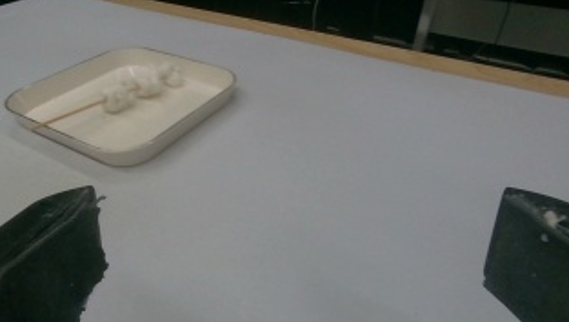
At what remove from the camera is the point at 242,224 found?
0.230 m

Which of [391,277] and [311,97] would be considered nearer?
[391,277]

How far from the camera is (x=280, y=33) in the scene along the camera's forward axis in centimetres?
55.0

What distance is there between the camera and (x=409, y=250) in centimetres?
22.1

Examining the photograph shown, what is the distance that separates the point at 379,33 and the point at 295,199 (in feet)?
5.655

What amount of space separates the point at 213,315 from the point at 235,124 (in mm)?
172

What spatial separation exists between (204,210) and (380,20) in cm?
173.6

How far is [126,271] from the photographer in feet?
0.649

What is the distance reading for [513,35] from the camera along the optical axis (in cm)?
155.9

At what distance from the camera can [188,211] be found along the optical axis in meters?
0.236

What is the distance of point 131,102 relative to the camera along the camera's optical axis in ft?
1.106

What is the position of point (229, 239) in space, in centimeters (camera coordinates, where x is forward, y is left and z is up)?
(22.1, 3.1, -4.4)

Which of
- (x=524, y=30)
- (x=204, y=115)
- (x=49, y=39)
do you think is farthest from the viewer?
(x=524, y=30)

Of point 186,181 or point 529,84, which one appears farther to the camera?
point 529,84

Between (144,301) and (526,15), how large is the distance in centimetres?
171.9

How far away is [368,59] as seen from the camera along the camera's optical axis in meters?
0.440

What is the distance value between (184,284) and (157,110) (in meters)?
0.182

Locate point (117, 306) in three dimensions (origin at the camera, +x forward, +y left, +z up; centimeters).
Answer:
(18.1, 8.1, -7.0)

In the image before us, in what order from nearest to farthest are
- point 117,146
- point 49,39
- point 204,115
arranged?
point 117,146, point 204,115, point 49,39

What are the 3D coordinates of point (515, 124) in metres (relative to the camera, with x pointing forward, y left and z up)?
(0.337, -0.186, 0.029)

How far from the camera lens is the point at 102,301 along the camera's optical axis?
18.3 centimetres

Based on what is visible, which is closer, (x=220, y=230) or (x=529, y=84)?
(x=220, y=230)

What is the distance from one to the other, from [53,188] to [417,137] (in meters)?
0.264
